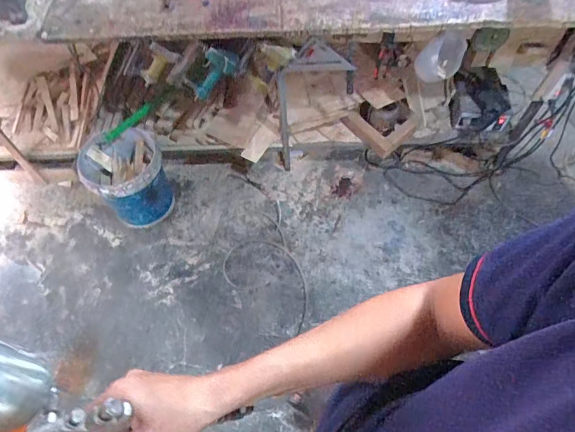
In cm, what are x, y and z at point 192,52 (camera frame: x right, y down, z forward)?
(-28.5, -49.3, 118.2)

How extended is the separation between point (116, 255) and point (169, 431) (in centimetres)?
131.7

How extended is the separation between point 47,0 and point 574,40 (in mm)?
1549

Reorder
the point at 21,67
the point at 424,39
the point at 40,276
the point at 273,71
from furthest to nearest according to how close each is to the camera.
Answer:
the point at 21,67
the point at 40,276
the point at 273,71
the point at 424,39

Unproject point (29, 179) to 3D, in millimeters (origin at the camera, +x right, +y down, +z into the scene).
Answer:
(-1075, -152, 1637)

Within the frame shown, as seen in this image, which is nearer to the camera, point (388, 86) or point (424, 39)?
point (424, 39)

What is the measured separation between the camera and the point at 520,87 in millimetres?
1654

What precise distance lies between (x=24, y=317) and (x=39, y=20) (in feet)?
3.257

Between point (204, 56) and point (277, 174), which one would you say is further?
point (277, 174)

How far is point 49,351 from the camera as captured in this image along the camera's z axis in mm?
1356

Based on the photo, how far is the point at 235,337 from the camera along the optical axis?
4.521ft

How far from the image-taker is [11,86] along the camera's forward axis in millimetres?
1652

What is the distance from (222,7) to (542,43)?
0.952m

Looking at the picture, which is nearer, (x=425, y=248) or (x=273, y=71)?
(x=273, y=71)

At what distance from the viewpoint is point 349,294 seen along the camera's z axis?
1.472 meters

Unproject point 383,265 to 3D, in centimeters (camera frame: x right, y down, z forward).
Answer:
(36.5, 18.7, 148.7)

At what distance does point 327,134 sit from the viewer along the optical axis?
155.7 centimetres

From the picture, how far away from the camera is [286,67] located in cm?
125.1

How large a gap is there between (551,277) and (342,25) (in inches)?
40.61

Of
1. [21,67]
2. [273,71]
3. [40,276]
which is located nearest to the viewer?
[273,71]

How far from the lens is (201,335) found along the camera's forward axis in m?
1.373

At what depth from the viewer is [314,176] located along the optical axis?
171.1 cm

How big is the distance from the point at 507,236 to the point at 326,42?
3.404ft
